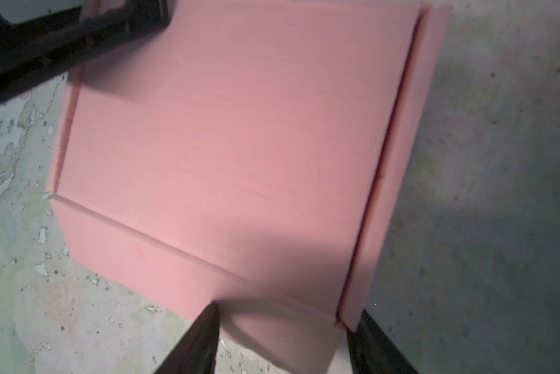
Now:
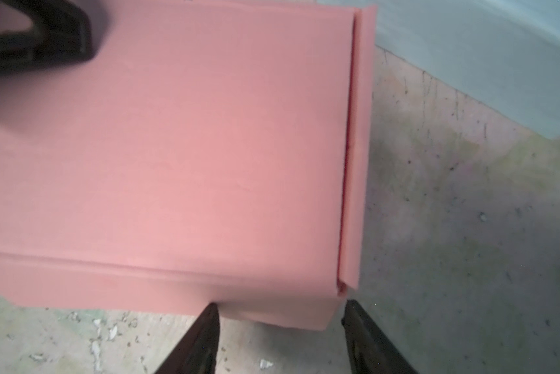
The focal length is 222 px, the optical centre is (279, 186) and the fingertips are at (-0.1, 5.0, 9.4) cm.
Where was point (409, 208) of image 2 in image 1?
[498, 132]
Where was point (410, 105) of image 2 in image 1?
[486, 4]
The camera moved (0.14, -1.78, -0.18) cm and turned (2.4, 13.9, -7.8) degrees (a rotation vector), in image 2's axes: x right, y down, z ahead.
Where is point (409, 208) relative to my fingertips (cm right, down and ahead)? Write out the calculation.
Same point in image 1: (498, 132)
Lens distortion: small, but non-square pixels can throw off triangulation
Depth ≈ 12.1 cm
Right of the camera = (x − centre x) × depth / focal length = (409 − 279) × 12.1 / 222 = 7.1 cm
Down from the camera = (y − centre y) × depth / focal length = (208 − 186) × 12.1 / 222 = 1.2 cm
Offset = (right, down, depth) − fingertips = (7.1, 1.2, 12.1) − (-0.1, 5.0, 9.4) = (7.2, -3.8, 2.7) cm
Between the fingers? no
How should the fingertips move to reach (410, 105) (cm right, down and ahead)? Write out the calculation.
Same point in image 1: (486, 4)
Lens distortion: small, but non-square pixels can throw off triangulation
Depth ≈ 12.6 cm
Right of the camera ≈ 7.4 cm
Down from the camera ≈ -4.3 cm
Offset = (right, down, depth) − fingertips = (7.4, -4.3, 12.6) − (-0.1, 5.0, 9.4) = (7.5, -9.3, 3.2) cm
Between the fingers? no
